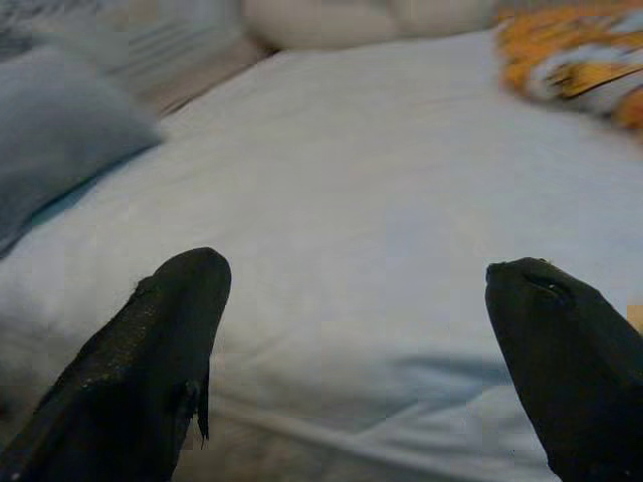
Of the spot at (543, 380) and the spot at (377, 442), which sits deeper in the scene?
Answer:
the spot at (377, 442)
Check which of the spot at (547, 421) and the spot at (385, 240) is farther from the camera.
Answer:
the spot at (385, 240)
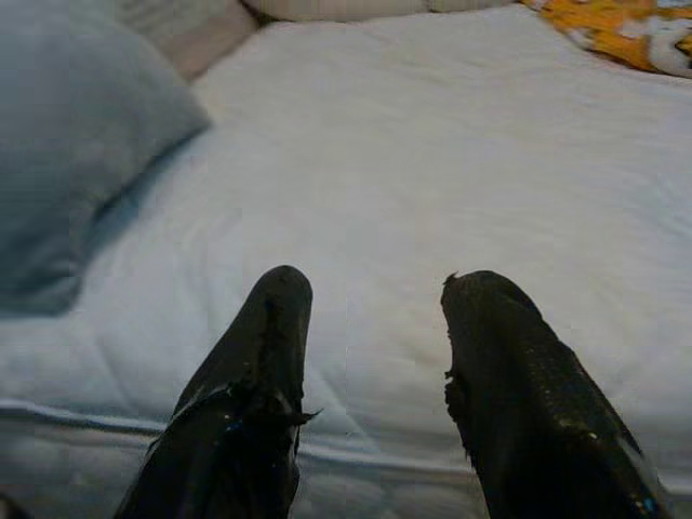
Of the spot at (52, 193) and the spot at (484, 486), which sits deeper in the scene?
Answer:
the spot at (52, 193)
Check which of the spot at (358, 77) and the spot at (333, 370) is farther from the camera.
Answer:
the spot at (358, 77)
